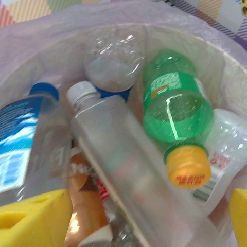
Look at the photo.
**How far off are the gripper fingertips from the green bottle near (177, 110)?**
3.3 inches

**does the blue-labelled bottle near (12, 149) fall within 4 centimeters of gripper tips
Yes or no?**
no

